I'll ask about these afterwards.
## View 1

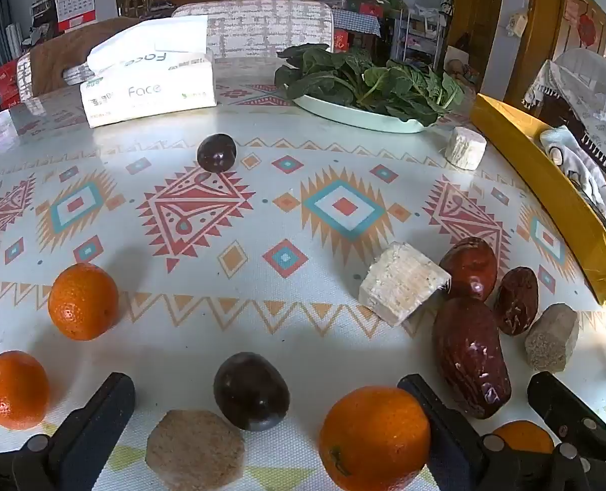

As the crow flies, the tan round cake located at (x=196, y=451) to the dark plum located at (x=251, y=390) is 1.0 inches.
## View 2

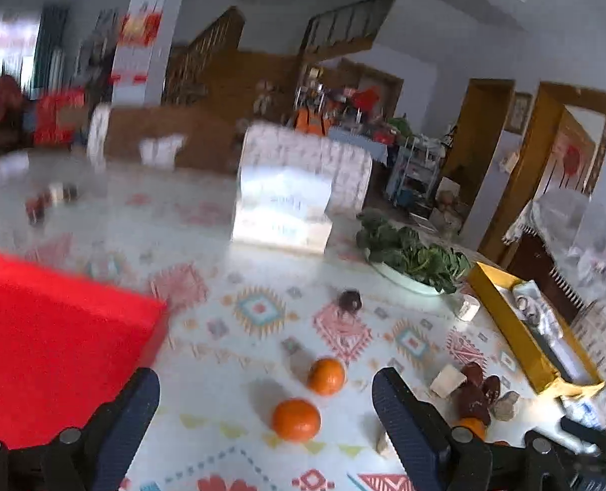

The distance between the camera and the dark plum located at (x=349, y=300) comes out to 13.3 inches.
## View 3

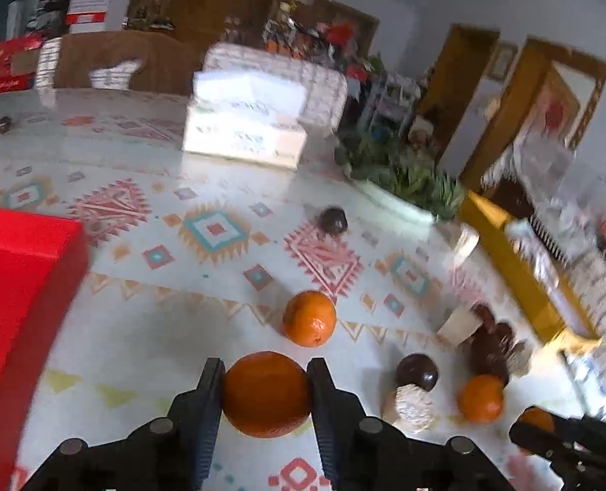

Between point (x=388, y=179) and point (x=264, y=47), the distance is 91.0 inches.
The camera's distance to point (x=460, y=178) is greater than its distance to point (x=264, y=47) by 20.6 inches.
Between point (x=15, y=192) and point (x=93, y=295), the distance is 6.3 inches.
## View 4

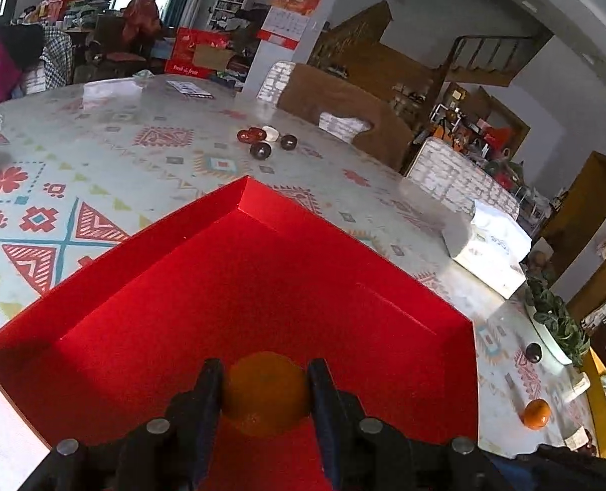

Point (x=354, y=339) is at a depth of 7.9 inches.
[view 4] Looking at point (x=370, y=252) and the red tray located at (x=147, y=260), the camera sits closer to the red tray located at (x=147, y=260).
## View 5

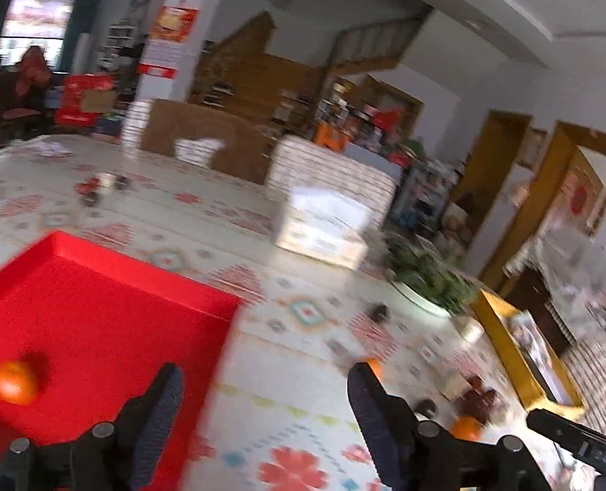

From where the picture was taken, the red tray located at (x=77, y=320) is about 8.2 inches away.
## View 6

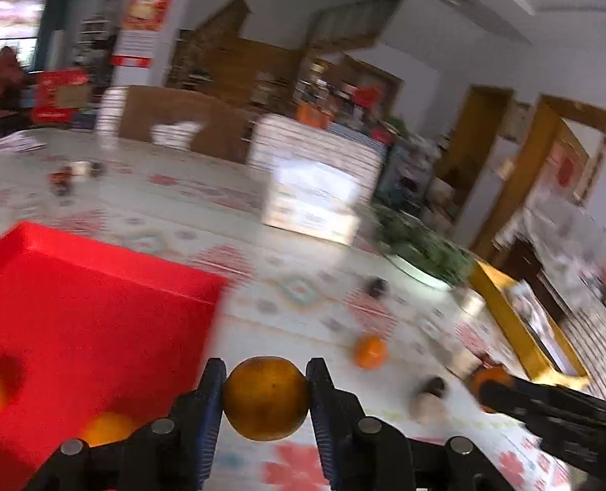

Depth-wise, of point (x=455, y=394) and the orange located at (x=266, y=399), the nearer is the orange located at (x=266, y=399).
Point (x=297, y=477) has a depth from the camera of 6.1 inches.
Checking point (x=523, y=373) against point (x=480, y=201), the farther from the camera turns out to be point (x=480, y=201).
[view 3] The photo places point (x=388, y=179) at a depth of 14.5 inches.
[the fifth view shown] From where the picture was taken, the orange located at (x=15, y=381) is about 4.6 inches away.
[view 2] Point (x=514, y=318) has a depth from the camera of 15.4 inches.
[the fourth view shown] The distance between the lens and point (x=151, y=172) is 10.3 inches.
